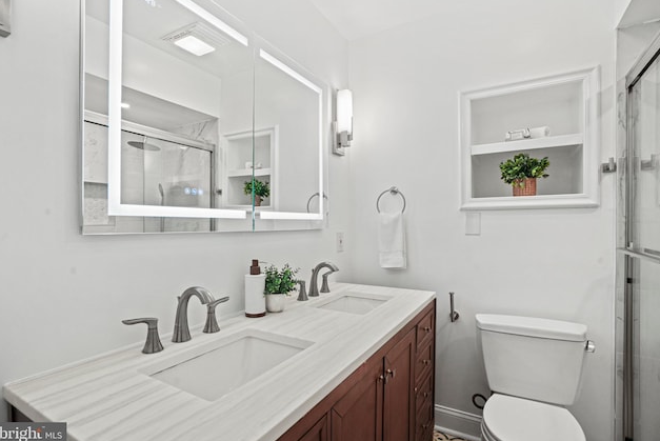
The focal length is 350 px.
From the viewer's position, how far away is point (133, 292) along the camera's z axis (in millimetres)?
1059

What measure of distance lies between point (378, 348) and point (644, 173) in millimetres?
1339

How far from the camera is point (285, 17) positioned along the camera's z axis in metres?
1.79

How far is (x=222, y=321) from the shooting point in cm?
133

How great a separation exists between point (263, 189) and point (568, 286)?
5.27 ft

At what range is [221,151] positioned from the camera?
1.37m

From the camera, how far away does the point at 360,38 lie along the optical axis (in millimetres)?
2373

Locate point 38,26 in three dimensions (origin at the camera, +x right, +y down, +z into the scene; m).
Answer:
(-0.72, -0.48, 0.87)

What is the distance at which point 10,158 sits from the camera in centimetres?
81

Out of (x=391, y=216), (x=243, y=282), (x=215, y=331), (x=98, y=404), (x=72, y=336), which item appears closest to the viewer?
(x=98, y=404)

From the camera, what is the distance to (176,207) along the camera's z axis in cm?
119

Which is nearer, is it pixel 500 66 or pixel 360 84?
pixel 500 66

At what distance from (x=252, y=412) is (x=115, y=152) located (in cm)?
80

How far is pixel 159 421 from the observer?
0.68 meters

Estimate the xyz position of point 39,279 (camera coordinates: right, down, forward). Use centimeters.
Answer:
(-71, 14, 86)

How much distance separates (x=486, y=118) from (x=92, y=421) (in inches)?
88.8

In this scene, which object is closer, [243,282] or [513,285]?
[243,282]

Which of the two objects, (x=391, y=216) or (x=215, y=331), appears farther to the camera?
(x=391, y=216)

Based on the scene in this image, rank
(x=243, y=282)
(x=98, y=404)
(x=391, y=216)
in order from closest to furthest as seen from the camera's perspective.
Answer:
1. (x=98, y=404)
2. (x=243, y=282)
3. (x=391, y=216)

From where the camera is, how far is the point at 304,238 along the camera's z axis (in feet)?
6.23

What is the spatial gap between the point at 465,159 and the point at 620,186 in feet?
2.37

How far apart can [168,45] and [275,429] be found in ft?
3.92

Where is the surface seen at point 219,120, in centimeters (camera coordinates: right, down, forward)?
(-43, -39, 136)
